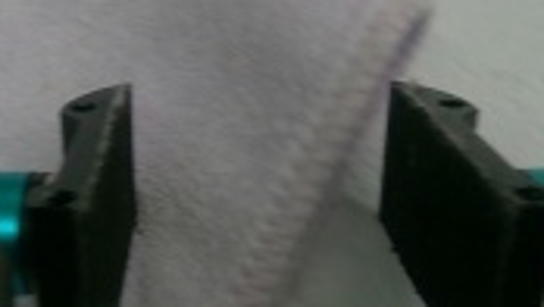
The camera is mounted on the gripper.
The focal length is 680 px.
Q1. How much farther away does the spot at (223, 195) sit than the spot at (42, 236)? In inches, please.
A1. roughly 1.1 inches

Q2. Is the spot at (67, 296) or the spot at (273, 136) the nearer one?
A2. the spot at (67, 296)

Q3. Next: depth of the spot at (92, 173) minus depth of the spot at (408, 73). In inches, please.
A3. roughly -1.4 inches

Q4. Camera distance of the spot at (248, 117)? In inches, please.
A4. roughly 3.9 inches

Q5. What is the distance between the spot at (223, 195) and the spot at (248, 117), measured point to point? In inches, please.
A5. roughly 0.5 inches

